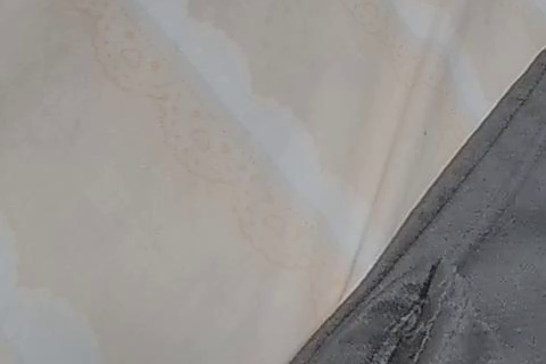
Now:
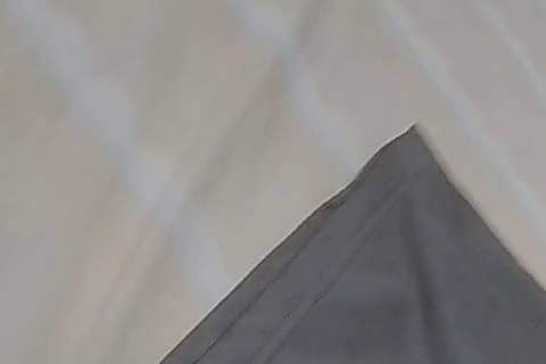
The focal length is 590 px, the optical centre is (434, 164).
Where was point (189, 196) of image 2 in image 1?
[447, 32]
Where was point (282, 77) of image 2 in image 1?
out of view
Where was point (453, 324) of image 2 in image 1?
out of view
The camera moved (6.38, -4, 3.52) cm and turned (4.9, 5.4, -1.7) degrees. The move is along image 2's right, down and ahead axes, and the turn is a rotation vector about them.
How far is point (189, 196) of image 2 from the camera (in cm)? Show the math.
Same point in image 1: (447, 32)
Lens distortion: too large to triangulate
Estimated depth: about 18.0 cm
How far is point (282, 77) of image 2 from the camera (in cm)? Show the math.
Same point in image 1: out of view, so can't triangulate
Estimated depth: about 22.5 cm
